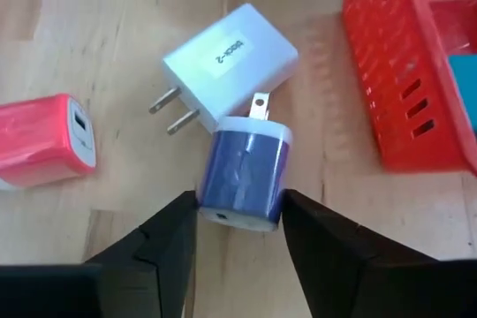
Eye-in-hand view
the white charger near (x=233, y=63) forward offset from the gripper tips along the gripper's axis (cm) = 2.7
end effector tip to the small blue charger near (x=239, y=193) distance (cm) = 1.8
